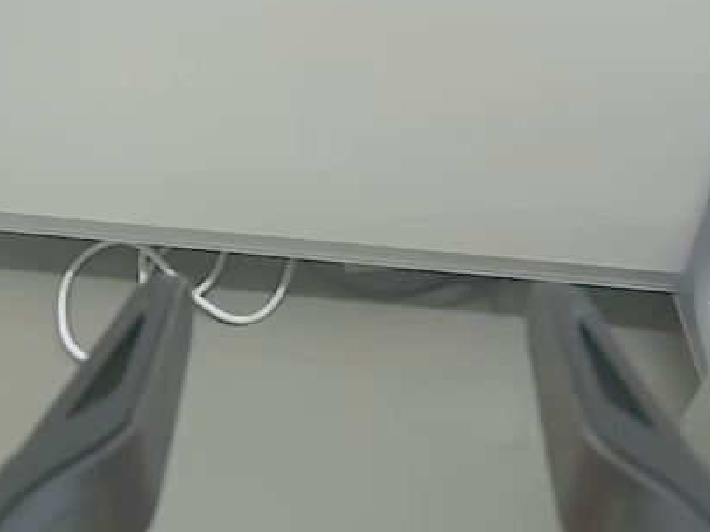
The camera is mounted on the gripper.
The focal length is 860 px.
Quick check: how far is point (349, 457) from point (532, 49)? Use mm. Roughly is fine.
Answer: 312 mm
Estimate, in the real 3D scene, the distance from point (231, 410) to point (698, 180). Use mm. Roughly is fine.
Answer: 384 mm
Checking: how far is point (349, 457) from my camera right now? Use mm. Roughly is fine.
Answer: 618 mm
Which is closer to the camera if you compare point (72, 499) and point (489, 234)?
Answer: point (72, 499)
How far does the camera sit from point (512, 227)? Use mm. Roughly is fine.
Answer: 651 mm
what is distance of point (231, 410) to the camera
Use mm. Roughly is fine.
Answer: 648 mm
